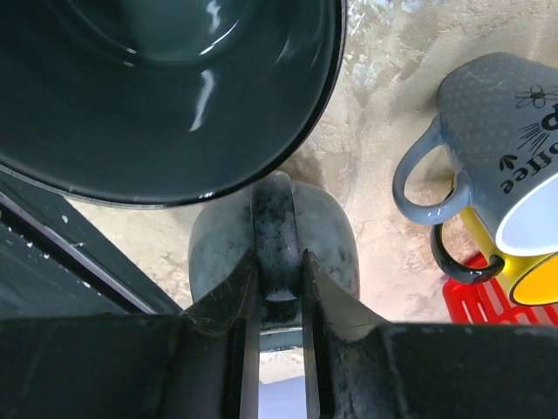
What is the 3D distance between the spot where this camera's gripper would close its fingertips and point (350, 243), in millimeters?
44

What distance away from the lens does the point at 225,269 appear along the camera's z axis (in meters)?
0.158

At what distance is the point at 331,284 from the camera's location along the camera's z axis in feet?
0.331

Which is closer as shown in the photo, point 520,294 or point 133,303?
point 520,294

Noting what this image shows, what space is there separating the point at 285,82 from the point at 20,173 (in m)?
0.070

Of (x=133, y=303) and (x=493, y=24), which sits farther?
(x=133, y=303)

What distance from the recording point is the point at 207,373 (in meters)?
0.053

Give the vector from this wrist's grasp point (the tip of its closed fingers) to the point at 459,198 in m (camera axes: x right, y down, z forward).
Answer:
(0.079, -0.025, 0.003)

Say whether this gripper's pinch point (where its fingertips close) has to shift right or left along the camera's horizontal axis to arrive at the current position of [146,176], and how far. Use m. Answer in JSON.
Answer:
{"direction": "left", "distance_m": 0.039}

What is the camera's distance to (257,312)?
0.109 metres

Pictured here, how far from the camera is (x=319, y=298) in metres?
0.089

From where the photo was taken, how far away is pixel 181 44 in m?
0.143

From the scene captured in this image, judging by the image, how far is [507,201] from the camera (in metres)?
0.132

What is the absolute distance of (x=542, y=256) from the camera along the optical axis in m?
0.174

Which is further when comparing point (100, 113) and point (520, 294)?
point (520, 294)

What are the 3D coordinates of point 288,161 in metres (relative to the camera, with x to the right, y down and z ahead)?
(0.001, -0.033, 0.209)

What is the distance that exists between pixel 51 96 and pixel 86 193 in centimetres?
3.1

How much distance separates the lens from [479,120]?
153 millimetres

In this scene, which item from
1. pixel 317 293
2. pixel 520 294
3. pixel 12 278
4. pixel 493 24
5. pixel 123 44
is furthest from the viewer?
pixel 12 278

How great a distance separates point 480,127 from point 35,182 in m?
0.165

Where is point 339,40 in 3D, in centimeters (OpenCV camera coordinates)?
(1.1, -3.6, 7.1)

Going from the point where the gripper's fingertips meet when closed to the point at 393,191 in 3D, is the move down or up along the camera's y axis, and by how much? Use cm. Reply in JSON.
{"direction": "up", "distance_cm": 2.9}

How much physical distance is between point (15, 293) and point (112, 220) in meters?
0.111

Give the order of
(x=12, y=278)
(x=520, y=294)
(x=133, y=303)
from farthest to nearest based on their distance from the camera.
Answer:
(x=133, y=303), (x=12, y=278), (x=520, y=294)

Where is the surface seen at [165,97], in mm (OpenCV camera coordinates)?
(-44, -43, 124)

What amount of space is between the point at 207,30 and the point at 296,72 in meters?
0.073

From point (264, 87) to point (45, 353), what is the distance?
0.293 feet
